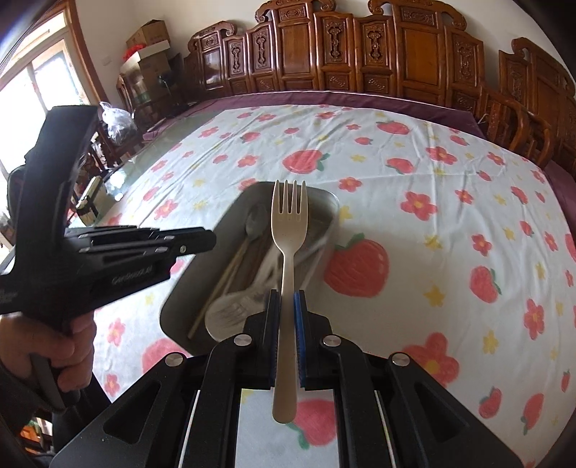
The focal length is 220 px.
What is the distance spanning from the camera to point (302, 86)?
107.6 cm

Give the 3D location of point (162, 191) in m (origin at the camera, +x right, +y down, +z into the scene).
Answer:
(-0.270, -0.112, 0.422)

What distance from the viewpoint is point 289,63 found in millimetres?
1002

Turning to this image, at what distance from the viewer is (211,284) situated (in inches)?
9.64

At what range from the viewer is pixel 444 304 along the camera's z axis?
18.6cm

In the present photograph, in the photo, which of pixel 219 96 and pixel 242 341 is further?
pixel 219 96

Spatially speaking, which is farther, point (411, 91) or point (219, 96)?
point (219, 96)

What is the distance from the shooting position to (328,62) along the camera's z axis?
35.47 inches

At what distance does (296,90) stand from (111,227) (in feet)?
4.180

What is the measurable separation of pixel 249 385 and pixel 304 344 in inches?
1.04

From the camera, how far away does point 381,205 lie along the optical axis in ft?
0.927

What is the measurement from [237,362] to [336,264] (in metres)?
0.189

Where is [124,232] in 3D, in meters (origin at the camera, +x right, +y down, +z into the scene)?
(-0.133, -0.008, 0.147)

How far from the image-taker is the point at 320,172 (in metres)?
0.349

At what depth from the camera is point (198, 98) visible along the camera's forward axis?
146.3cm

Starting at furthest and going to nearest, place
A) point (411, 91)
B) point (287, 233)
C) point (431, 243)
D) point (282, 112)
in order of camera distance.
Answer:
1. point (411, 91)
2. point (282, 112)
3. point (431, 243)
4. point (287, 233)

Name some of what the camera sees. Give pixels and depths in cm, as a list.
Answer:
- cream fork [288, 223]: 15.8 cm

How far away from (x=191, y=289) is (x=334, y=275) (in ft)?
0.508
